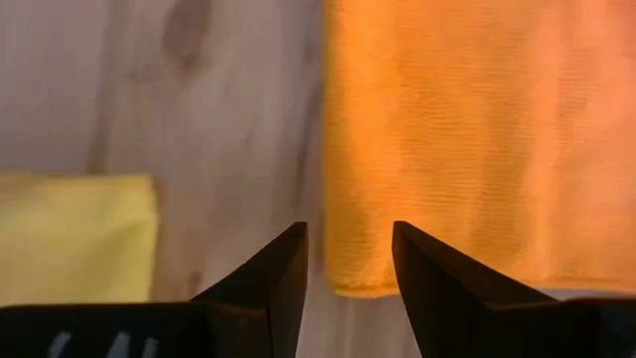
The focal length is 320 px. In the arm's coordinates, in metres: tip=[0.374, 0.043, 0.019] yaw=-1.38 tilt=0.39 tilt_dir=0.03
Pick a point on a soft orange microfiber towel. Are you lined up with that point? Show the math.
Soft orange microfiber towel: pixel (480, 117)
Going straight down, the gripper lands at: (352, 230)
Error right in the image ≈ 0.052 m
Error up in the image ≈ 0.045 m
Image right, in the arm's axes = (cos(yaw), sin(yaw)) = (cos(-1.38), sin(-1.38)) = (0.190, -0.982)
Image up, in the arm's axes = (-sin(yaw), cos(yaw)) = (0.982, 0.190)
Move = error right × image right + error up × image up = 0.052 × (0.190, -0.982) + 0.045 × (0.982, 0.190) = (0.054, -0.043) m
Goal = tip + move = (0.374, 0.043) + (0.054, -0.043) = (0.428, 0.000) m
Length of the move = √(0.054² + (-0.043)²) = 0.069 m
Lined up (within 0.02 m)? 0.069 ≥ 0.02, so no
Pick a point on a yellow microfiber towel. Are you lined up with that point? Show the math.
Yellow microfiber towel: pixel (78, 222)
Going straight down, the gripper lands at: (352, 230)
Error right in the image ≈ -0.107 m
Error up in the image ≈ 0.002 m
Image right, in the arm's axes = (cos(yaw), sin(yaw)) = (cos(-1.38), sin(-1.38)) = (0.190, -0.982)
Image up, in the arm's axes = (-sin(yaw), cos(yaw)) = (0.982, 0.190)
Move = error right × image right + error up × image up = -0.107 × (0.190, -0.982) + 0.002 × (0.982, 0.190) = (-0.018, 0.105) m
Goal = tip + move = (0.374, 0.043) + (-0.018, 0.105) = (0.356, 0.148) m
Length of the move = √((-0.018)² + 0.105²) = 0.107 m
Lined up (within 0.02 m)? 0.107 ≥ 0.02, so no
